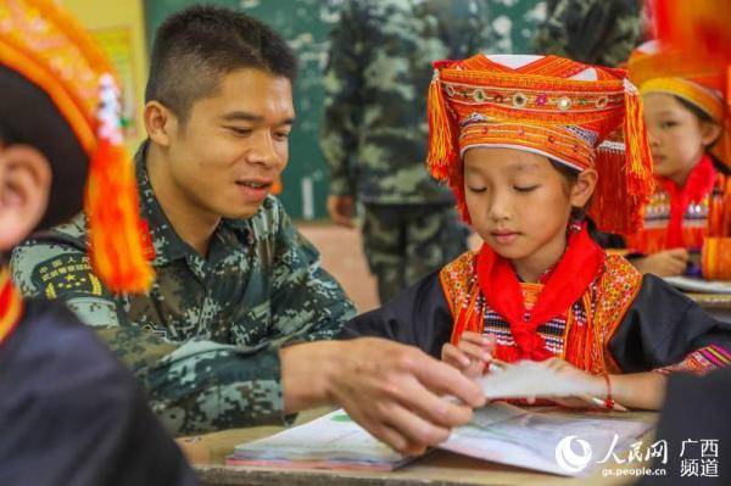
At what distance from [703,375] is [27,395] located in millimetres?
616

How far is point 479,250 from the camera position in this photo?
87.4 inches

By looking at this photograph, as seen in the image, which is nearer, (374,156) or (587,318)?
(587,318)

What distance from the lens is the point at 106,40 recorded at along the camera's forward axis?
19.5ft

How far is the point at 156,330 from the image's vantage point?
2.16 metres

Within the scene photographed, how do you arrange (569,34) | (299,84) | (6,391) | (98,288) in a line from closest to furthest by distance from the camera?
1. (6,391)
2. (98,288)
3. (569,34)
4. (299,84)

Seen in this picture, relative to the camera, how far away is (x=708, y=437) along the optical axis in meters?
1.00

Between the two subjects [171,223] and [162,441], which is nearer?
[162,441]

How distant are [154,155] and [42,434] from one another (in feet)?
4.50

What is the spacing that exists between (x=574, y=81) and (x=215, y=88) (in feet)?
2.31

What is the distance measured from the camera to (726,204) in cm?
334

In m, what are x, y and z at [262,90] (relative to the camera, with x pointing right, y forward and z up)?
(-0.20, 2.24, 0.30)

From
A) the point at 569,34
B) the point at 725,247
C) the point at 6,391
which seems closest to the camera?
the point at 6,391

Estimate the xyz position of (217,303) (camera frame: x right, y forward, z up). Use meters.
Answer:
(-0.30, 2.30, -0.12)

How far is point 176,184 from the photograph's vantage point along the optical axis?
2279 millimetres

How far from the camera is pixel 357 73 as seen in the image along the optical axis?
4441 mm

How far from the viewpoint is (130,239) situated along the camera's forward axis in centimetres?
128

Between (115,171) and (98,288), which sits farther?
(98,288)

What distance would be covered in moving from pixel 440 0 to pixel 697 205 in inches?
53.8

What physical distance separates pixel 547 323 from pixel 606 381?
0.25 meters

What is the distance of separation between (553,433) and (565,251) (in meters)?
0.56

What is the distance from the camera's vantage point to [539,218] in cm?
208

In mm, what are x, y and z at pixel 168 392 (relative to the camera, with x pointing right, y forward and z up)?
(-279, 1613, -213)
